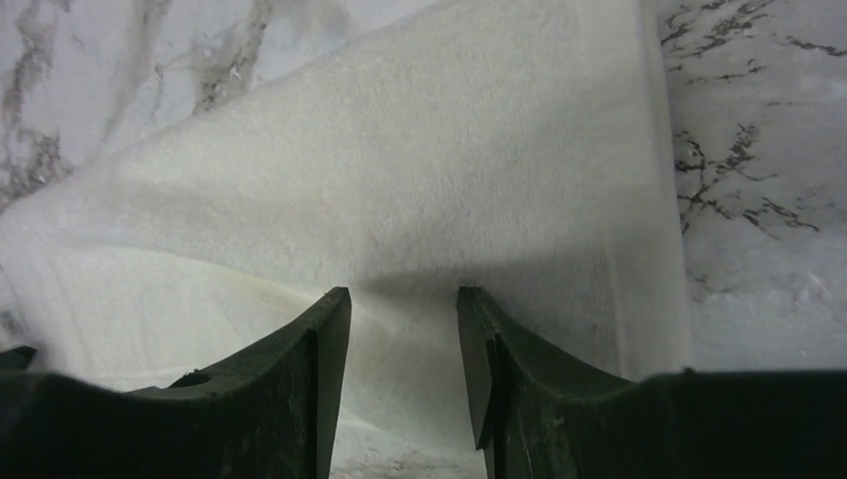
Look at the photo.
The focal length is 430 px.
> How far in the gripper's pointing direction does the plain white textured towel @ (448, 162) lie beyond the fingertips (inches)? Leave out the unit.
1.1
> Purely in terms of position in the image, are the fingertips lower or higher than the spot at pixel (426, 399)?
higher
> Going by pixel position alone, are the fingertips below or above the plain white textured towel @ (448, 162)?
below
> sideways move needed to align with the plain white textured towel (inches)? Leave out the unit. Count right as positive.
0.6
